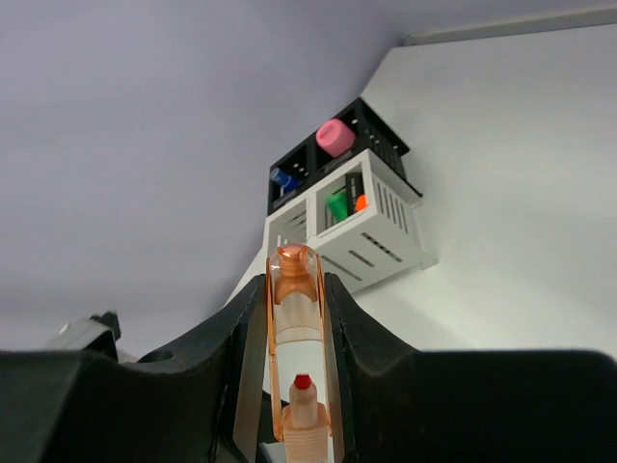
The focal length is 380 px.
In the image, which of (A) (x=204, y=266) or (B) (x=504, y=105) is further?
(A) (x=204, y=266)

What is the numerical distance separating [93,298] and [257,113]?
1.487 ft

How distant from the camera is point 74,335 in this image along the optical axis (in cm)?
24.7

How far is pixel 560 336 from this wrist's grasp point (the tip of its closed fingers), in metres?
0.311

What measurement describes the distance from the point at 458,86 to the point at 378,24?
0.276 m

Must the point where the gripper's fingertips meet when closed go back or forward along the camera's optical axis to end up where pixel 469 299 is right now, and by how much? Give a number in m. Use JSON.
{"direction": "forward", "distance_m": 0.270}

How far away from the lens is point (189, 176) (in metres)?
0.693

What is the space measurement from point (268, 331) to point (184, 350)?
2.27 inches

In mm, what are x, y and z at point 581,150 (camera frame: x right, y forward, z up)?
(293, 407, 90)

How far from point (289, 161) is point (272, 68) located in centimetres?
21.9

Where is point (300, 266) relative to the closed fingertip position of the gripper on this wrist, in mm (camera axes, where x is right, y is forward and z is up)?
(2, -12, 8)

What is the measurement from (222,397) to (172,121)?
0.658 meters

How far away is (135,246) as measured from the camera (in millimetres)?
691

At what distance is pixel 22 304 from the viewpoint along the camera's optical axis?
2.083 feet

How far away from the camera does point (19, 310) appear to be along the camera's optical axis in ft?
2.084

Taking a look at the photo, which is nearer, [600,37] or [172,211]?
[600,37]

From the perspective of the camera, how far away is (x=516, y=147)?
18.38 inches

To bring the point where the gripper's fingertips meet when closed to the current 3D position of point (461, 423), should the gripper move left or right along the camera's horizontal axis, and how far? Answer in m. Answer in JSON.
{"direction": "right", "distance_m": 0.017}

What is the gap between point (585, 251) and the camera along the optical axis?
1.179 feet

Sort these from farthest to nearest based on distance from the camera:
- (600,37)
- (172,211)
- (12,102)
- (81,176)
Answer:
(172,211)
(81,176)
(12,102)
(600,37)

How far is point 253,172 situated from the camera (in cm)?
74.8

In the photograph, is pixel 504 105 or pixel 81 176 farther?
pixel 81 176

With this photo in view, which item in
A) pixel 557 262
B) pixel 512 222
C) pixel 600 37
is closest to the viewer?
pixel 557 262

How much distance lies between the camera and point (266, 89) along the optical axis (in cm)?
70.5

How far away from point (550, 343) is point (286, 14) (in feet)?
2.131

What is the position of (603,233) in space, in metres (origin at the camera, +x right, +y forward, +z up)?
(0.277, 0.356, 0.000)

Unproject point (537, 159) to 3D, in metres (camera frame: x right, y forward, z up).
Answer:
(0.264, 0.439, 0.087)
